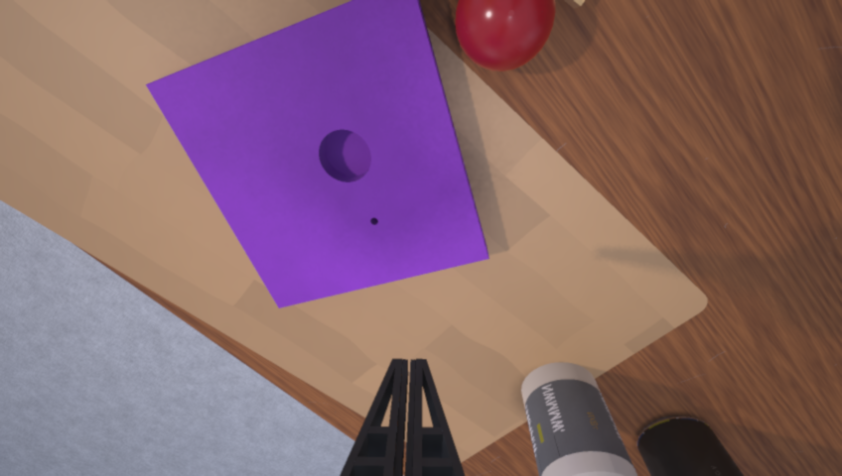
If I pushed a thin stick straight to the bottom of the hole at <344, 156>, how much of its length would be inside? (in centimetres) Approximately 1.1 centimetres
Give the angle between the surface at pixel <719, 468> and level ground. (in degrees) Approximately 90°
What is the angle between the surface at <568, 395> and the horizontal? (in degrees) Approximately 90°
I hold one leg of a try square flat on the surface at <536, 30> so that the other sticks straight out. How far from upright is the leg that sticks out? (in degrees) Approximately 38°
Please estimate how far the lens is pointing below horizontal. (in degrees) Approximately 63°
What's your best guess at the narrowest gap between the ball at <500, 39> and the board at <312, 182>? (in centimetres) Approximately 1.2 centimetres
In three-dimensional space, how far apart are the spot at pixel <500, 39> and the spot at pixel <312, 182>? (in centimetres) Approximately 11.2 centimetres
